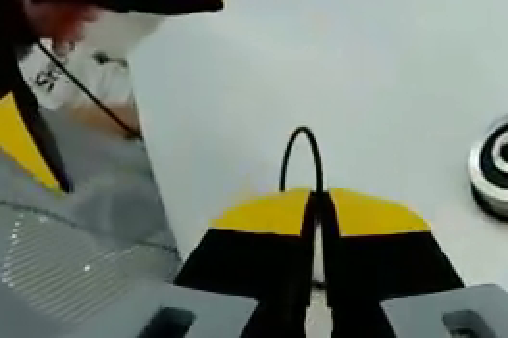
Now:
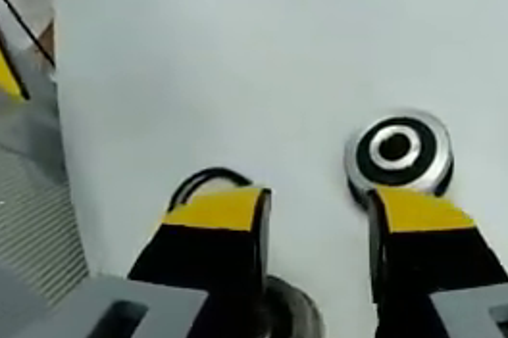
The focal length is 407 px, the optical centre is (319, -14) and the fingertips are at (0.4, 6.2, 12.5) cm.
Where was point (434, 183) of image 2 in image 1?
out of view
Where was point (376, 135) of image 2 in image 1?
[496, 140]
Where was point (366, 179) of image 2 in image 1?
[490, 184]
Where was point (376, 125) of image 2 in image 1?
[495, 131]
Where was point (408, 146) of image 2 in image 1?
out of view
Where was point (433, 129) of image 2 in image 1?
out of view
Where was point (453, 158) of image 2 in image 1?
out of view
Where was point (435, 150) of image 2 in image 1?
out of view
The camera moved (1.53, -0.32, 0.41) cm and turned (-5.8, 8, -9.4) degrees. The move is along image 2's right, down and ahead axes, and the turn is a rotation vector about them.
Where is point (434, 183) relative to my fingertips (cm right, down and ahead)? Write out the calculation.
In image 1: out of view, so can't triangulate
Depth by eye ≈ 13.0 cm
Right of the camera ≈ 4.1 cm
Down from the camera ≈ 7.1 cm
From the fingertips = (right, down, depth) - fingertips = (4.1, 7.1, 13.0) - (0.4, 6.2, 12.5) = (3.7, 0.9, 0.5) cm
Between the fingers? maybe
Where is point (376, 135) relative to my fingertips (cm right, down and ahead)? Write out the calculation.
In image 1: (496, 140)
Lens distortion: too large to triangulate
Depth by eye ≈ 15.1 cm
Right of the camera ≈ 2.2 cm
Down from the camera ≈ 5.9 cm
From the fingertips = (right, down, depth) - fingertips = (2.2, 5.9, 15.1) - (0.4, 6.2, 12.5) = (1.8, -0.3, 2.6) cm
Between the fingers? no
